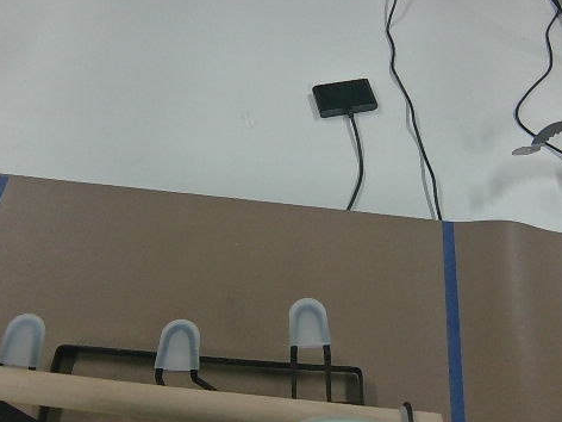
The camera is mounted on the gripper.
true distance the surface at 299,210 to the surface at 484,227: 16 centimeters
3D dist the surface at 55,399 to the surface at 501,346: 34 centimeters
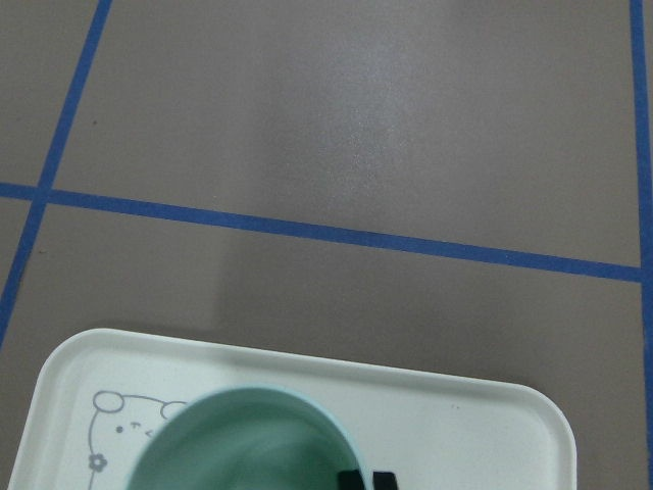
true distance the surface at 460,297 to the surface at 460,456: 9 centimeters
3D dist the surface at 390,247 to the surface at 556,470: 16 centimeters
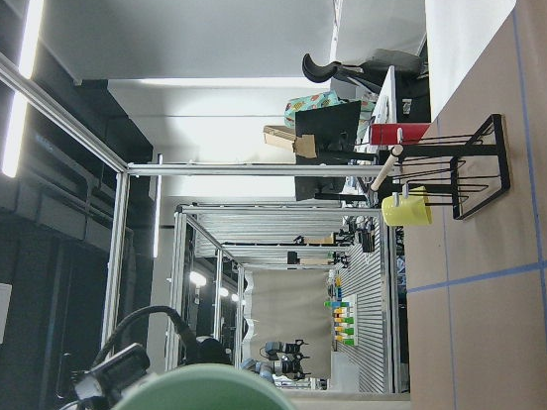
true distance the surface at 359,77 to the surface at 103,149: 174 centimeters
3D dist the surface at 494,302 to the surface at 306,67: 221 centimeters
